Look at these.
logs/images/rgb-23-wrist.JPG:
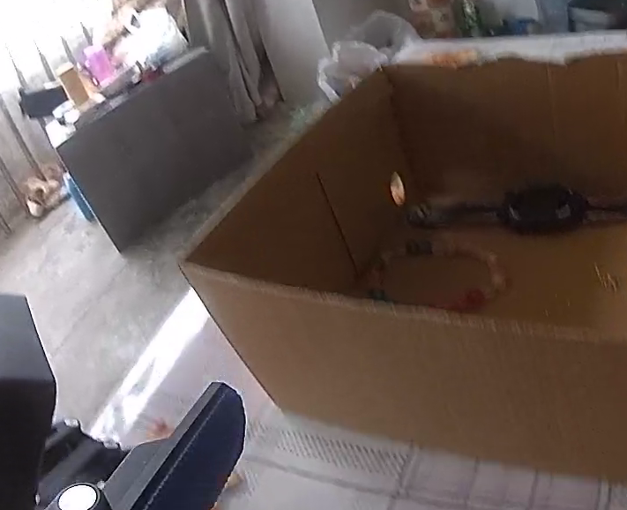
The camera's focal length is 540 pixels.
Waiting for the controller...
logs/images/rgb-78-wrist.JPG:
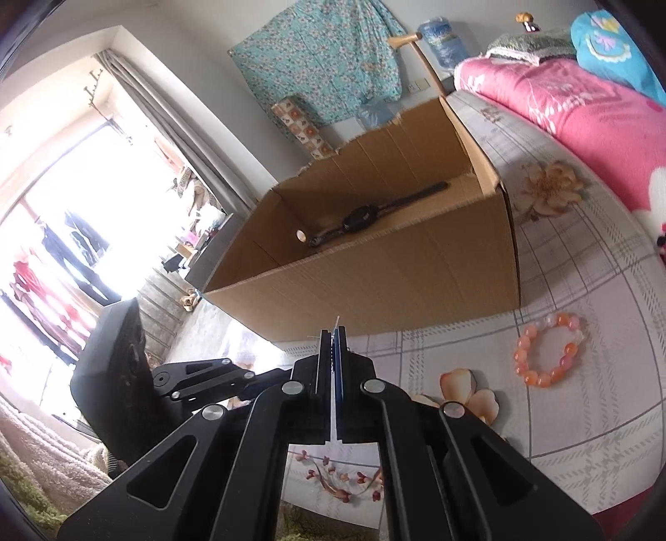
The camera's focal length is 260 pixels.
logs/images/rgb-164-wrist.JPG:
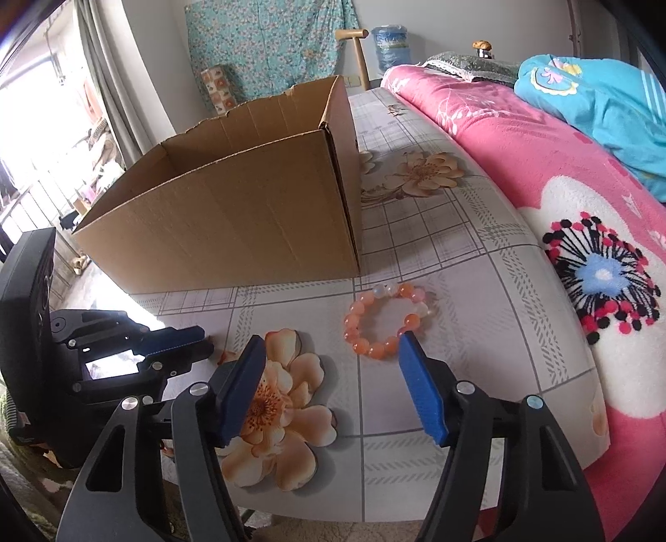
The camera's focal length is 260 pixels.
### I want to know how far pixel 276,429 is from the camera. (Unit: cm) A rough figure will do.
13 cm.

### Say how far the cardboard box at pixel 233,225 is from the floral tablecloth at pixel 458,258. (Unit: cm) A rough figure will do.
15 cm.

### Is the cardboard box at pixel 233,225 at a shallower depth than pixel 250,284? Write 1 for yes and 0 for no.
1

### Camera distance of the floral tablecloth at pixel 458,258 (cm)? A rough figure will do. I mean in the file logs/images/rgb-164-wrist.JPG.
16 cm.

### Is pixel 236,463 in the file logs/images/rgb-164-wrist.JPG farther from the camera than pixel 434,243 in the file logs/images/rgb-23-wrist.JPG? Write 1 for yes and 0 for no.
0

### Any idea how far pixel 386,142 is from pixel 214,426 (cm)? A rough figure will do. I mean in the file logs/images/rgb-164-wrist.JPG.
36 cm.

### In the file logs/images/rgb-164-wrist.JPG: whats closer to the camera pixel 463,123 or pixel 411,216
Pixel 411,216.

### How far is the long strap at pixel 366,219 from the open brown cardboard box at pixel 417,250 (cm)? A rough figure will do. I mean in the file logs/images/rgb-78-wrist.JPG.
22 cm.

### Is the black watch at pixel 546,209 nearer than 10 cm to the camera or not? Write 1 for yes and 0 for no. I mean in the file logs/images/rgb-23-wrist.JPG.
0

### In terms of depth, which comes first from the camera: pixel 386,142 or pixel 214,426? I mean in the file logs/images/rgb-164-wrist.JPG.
Pixel 214,426.

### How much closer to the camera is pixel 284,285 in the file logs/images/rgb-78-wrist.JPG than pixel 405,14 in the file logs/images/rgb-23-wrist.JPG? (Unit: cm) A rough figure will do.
182 cm.

